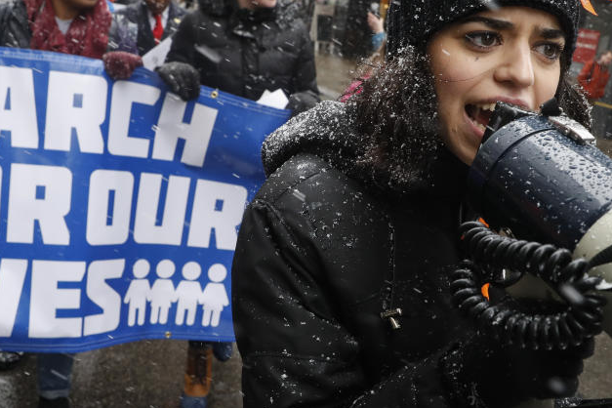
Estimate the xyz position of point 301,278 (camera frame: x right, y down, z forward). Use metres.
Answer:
(-0.01, 0.13, 1.14)

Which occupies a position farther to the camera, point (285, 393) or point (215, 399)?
point (215, 399)

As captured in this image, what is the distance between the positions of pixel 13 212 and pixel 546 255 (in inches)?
89.5

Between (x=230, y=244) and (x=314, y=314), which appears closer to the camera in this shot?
(x=314, y=314)

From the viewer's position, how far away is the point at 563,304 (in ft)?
2.71

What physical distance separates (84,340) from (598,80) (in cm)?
1127

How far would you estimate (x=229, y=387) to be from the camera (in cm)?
338

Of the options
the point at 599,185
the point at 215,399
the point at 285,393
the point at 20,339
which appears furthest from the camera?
the point at 215,399

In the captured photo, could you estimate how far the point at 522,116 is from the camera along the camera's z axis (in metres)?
0.98

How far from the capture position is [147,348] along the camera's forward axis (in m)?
3.61

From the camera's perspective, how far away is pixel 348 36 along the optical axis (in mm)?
22126

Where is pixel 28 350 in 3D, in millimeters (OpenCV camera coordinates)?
(-1116, 591, 2579)

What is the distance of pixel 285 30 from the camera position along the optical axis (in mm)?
3456

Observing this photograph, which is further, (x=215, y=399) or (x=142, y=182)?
(x=215, y=399)

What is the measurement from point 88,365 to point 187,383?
2.21ft

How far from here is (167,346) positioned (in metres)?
3.67

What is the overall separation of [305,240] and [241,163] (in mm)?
1788

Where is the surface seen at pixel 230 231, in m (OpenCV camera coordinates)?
(-0.34, 0.13, 2.93)

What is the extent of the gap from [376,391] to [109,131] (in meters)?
1.92

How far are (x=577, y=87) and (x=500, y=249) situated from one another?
0.92m

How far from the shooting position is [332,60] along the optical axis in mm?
20199

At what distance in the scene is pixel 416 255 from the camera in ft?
4.02

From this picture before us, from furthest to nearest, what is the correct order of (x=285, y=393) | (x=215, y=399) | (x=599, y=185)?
(x=215, y=399) > (x=285, y=393) > (x=599, y=185)
